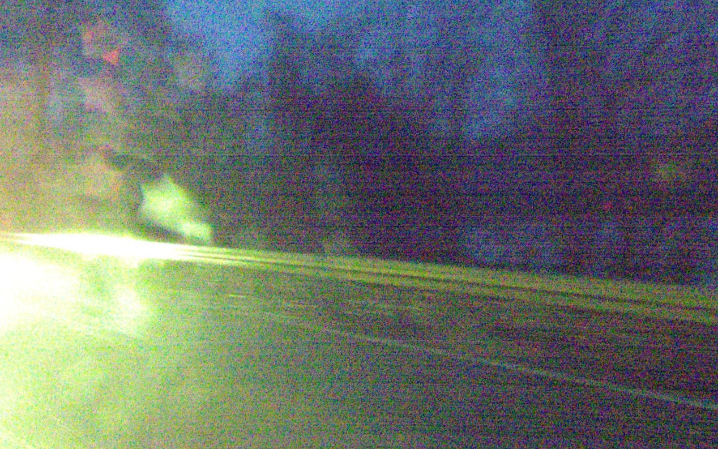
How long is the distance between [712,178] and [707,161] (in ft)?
6.64

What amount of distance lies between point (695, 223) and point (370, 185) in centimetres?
2341

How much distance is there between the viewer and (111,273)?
12518mm

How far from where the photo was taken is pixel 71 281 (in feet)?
38.2

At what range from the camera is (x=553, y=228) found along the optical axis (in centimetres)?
2848

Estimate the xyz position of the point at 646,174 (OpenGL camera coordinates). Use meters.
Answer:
(13.76, 2.36, -26.85)

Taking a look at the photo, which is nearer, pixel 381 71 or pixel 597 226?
pixel 381 71

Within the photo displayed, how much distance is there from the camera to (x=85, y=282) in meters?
11.5

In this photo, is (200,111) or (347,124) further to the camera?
(200,111)

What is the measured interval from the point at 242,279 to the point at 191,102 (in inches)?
2429

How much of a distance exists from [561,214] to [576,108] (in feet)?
19.2

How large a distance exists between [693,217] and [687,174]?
2.23 m

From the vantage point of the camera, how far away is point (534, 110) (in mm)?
28958

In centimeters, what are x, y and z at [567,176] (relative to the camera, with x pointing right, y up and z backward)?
(1018, 227, -2746)

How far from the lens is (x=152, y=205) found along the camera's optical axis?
63.3 m

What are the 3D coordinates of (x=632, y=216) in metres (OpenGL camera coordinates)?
(12.79, 0.37, -26.41)

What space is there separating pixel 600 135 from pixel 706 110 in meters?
5.65

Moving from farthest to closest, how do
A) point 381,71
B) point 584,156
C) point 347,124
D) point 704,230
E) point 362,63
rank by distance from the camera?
point 347,124
point 584,156
point 704,230
point 362,63
point 381,71

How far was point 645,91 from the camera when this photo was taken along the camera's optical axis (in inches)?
1040

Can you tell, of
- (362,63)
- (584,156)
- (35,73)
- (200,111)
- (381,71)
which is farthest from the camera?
(200,111)

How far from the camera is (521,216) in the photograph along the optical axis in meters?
25.8

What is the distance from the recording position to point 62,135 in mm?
25305

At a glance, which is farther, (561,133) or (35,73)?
(561,133)
